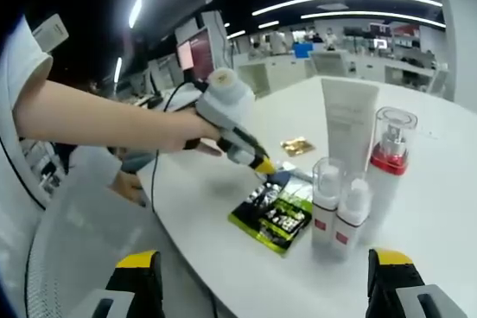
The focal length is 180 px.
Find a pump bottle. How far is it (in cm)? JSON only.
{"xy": [390, 159], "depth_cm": 13.5}
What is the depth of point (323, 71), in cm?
176.5
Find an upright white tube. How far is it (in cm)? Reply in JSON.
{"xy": [349, 120], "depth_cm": 15.9}
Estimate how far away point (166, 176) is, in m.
0.441
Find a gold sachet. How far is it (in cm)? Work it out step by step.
Location: (295, 147)
Endpoints: (283, 150), (310, 143)
Apparent size = sqrt((310 - 283)^2 + (150 - 143)^2) = 28 px
Physical size ≈ 6.7 cm
Distance from the camera = focal length * physical size / apparent size = 180 * 6.7 / 28 = 43.1 cm
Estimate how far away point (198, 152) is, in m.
0.506
